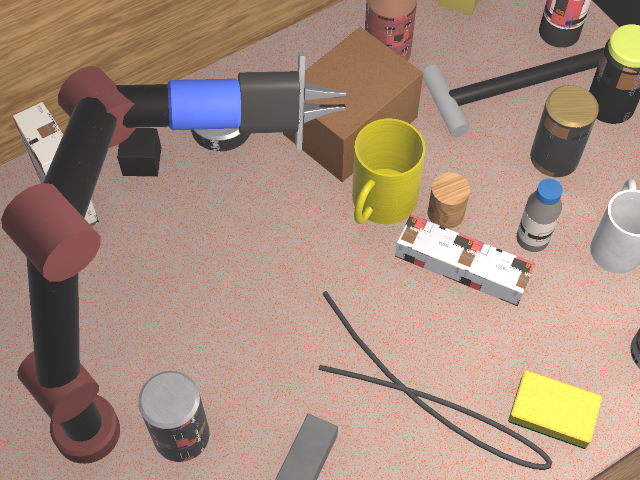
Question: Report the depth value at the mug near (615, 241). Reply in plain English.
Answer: Maybe 1.27 m.

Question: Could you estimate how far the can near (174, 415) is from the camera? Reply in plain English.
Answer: Depth: 1.10 m.

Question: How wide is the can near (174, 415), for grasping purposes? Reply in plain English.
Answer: My estimate is 0.06 m.

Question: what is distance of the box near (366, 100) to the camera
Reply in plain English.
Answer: I'd estimate 1.34 m.

